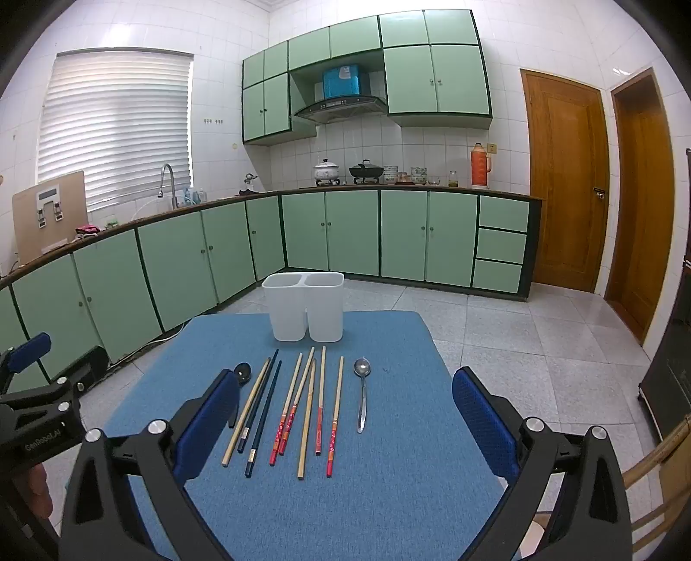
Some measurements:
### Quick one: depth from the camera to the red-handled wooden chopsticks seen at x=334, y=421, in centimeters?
around 32.7 centimeters

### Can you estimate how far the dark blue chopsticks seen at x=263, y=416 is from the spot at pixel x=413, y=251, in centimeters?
around 177.9 centimeters

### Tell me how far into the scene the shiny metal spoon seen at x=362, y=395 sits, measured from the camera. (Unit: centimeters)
around 37.5 centimeters

